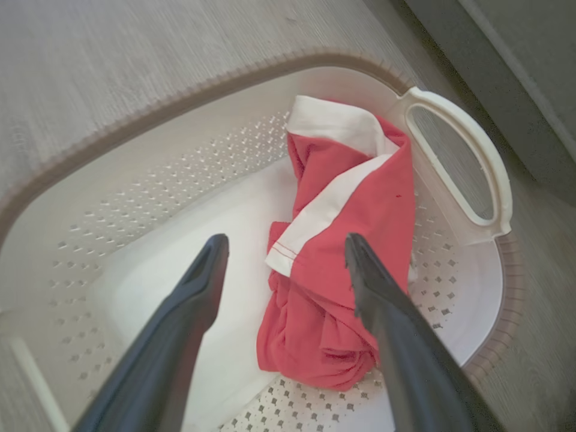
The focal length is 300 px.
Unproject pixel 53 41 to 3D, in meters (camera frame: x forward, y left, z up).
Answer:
(0.340, 0.285, 0.212)

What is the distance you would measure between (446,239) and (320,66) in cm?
16.5

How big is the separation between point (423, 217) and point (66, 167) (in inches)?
10.00

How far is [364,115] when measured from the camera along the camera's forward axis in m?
0.201

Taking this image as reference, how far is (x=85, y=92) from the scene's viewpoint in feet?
1.100

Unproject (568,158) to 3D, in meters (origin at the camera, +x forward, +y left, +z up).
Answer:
(0.266, -0.271, 0.055)

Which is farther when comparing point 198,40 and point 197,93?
point 198,40

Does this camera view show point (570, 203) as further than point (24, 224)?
Yes

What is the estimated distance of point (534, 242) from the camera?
1.254 ft

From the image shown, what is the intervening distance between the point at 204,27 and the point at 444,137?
0.350 meters

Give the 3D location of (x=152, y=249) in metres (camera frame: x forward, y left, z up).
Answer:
(0.259, 0.119, -0.029)

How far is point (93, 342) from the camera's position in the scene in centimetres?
21.1

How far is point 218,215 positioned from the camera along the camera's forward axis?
0.275 metres

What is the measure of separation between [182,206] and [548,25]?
34.7 centimetres

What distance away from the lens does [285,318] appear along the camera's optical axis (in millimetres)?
242

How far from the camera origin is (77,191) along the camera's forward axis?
7.02 inches

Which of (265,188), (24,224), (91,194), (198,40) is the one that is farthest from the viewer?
(198,40)

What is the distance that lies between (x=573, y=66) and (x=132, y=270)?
1.342ft

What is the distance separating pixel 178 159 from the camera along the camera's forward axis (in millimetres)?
214

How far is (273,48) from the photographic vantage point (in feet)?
1.239

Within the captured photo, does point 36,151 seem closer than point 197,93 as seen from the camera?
No

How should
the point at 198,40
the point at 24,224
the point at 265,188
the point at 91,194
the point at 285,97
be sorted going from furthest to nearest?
the point at 198,40, the point at 265,188, the point at 285,97, the point at 91,194, the point at 24,224

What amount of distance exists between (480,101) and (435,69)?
0.112 meters
